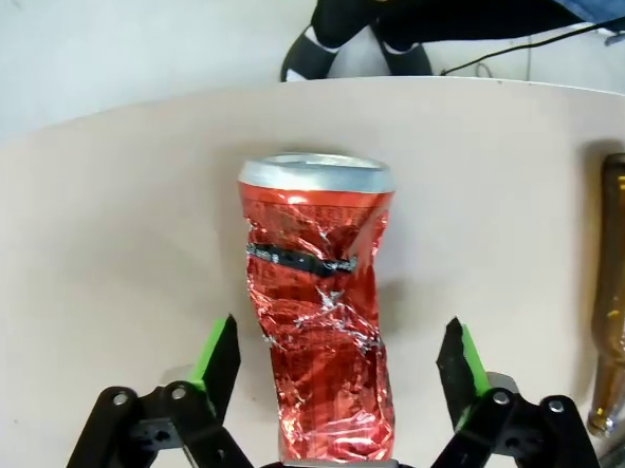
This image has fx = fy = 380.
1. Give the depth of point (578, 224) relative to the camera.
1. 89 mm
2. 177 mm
2
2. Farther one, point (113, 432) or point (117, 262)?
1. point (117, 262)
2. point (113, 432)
1
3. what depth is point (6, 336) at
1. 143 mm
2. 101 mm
1
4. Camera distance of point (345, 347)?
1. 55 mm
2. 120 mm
2
